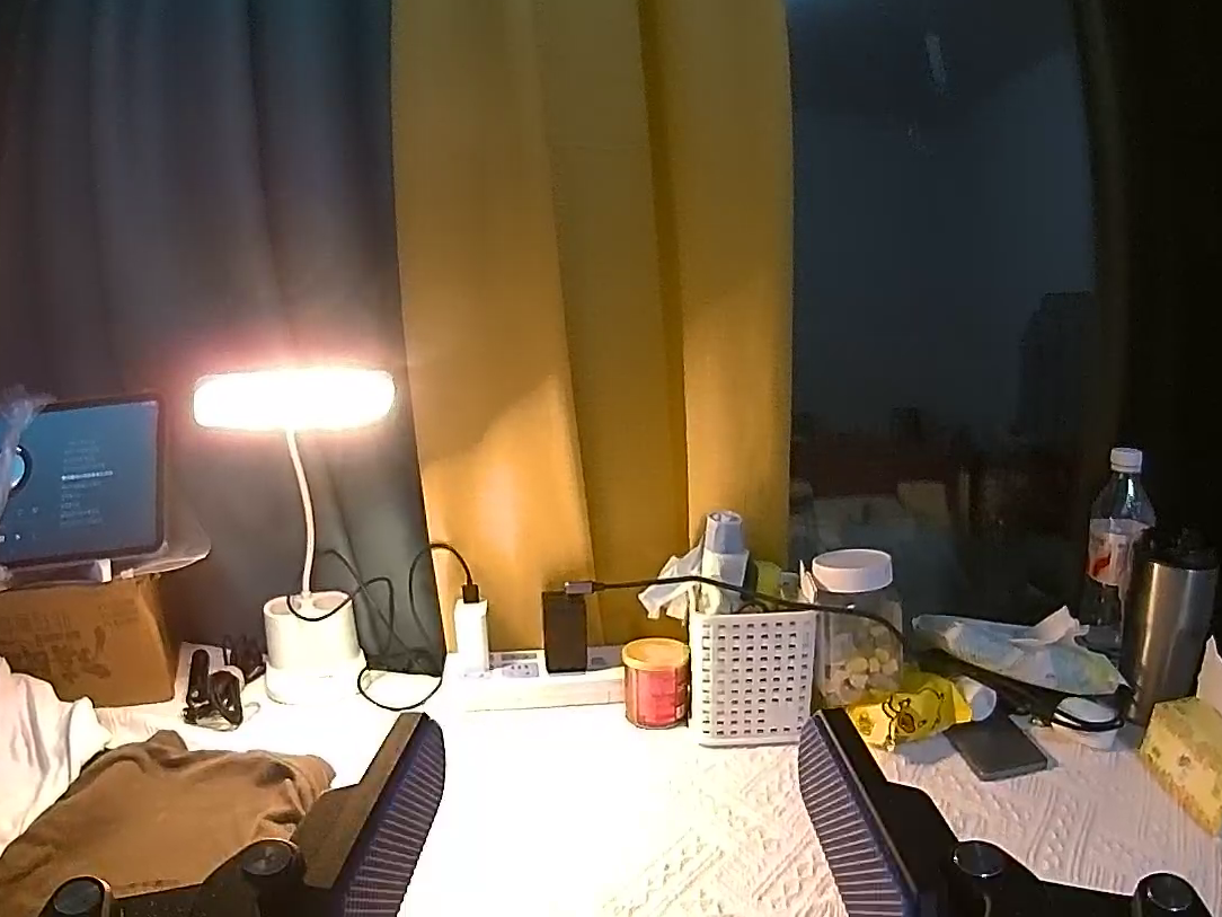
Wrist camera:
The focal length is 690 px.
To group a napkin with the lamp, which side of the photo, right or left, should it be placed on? Left.
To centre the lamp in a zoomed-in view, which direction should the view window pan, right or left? Left.
